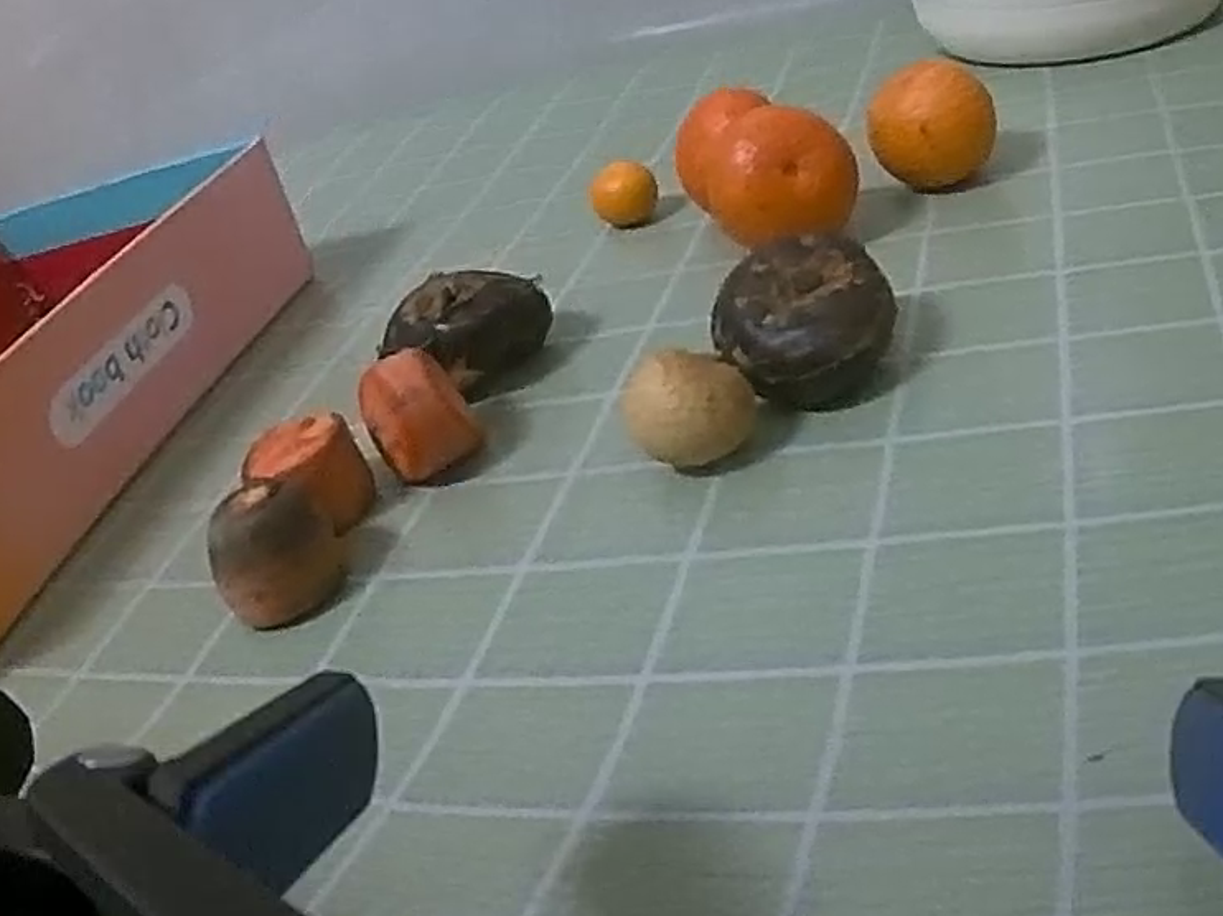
To blur out the brownish chunk for privacy, which half of the image can stay sharp, right or left?
(A) right (B) left
Answer: (A) right
If some code reports x(the pale round fruit at [691, 407]) < x(the brownish chunk) for this photo, which way across the image, left or right, does its x-axis run?
(A) left (B) right
Answer: (A) left
Ranking the objects by how close they appear to the image's bottom edge, closest first, does the pale round fruit at [691, 407] rank above the brownish chunk?
(A) yes (B) no
Answer: (B) no
